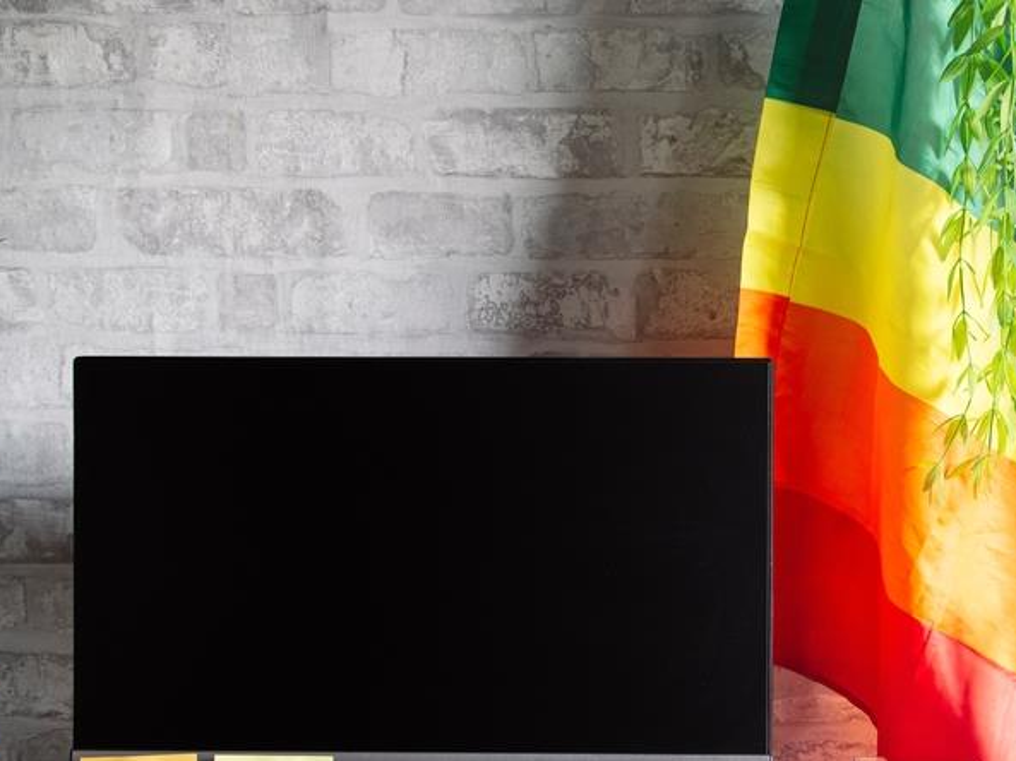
Input: How far from the camera would you say the computer monitor is? Say it as you would aloud.
Output: one hundred fifty-one centimetres
Input: What's the length of the vector from the spot at pixel <346, 314> to the computer monitor at <429, 568>? Say it as you would aloud.
Output: twenty-six centimetres
Input: What's the depth of the spot at pixel <562, 304> in this frame? Say it as you would aloud.
Output: one hundred sixty-four centimetres
Input: what is distance between the spot at pixel <612, 422> and the spot at pixel <562, 304>
Say it as you would aloud.
Output: eighteen centimetres
Input: Please tell me the depth of the spot at pixel <346, 314> as seen from the camera. Say it as you would aloud.
Output: one hundred sixty-five centimetres
Input: Report the depth value at the spot at pixel <612, 422>. Say it as you would aloud.
Output: one hundred fifty centimetres
